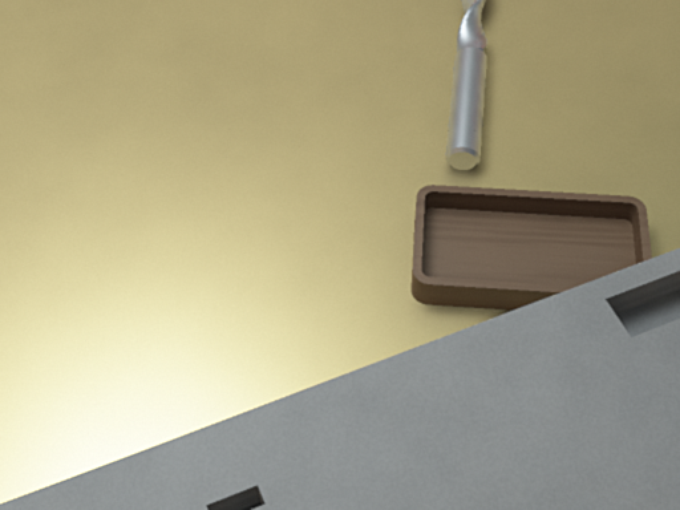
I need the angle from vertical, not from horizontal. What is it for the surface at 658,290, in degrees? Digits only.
1
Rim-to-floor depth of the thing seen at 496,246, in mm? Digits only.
8
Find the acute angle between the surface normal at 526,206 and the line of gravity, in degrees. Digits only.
89
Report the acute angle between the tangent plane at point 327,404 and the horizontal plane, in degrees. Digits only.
0
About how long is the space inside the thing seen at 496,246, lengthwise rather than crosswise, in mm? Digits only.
62
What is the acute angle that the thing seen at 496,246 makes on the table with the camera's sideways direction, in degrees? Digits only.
5
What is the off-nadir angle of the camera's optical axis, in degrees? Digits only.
36
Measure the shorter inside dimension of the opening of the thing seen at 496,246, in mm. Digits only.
31
